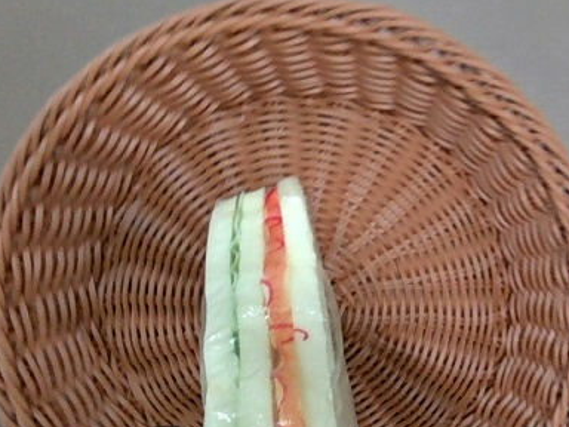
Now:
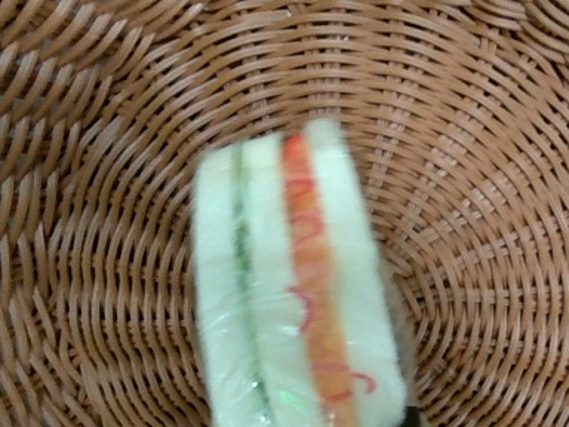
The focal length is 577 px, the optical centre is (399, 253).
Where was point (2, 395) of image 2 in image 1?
[78, 396]
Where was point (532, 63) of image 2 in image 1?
[404, 128]
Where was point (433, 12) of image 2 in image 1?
[335, 105]
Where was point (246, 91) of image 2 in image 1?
[220, 171]
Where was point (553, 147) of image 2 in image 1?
[425, 180]
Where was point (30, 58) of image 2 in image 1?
[83, 170]
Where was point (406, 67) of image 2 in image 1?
[322, 142]
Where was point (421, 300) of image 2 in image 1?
[354, 293]
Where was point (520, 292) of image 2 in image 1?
[419, 279]
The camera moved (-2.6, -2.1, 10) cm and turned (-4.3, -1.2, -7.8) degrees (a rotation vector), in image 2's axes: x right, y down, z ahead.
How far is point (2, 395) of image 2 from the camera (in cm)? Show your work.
Match in image 1: (78, 396)
Lens distortion: small
Corrected for the turn = (78, 396) rotated by (4.3, 1.2, 7.8) degrees = (84, 307)
Disparity in y = 307 − 395 = -88 px
Pixels from centre = 307 − 253 = 54 px
Depth = (focal length × move down − pixels from centre × move ahead) / disparity = (577 × (-2.1) − 54 × 10) / (-88) = (-1211.7 − 540) / (-88) = -1751.7 / (-88) = 19.9 cm
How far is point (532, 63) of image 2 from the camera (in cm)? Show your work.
Match in image 1: (404, 128)
Lens distortion: small
Corrected for the turn = (404, 128) rotated by (4.3, 1.2, 7.8) degrees = (437, 85)
Disparity in x = 437 − 532 = -95 px
Pixels from centre = 437 − 399 = 38 px
Depth = (focal length × move right − pixels from centre × move ahead) / disparity = (577 × (-2.6) − 38 × 10) / (-95) = (-1500.2 − 380) / (-95) = -1880.2 / (-95) = 19.8 cm
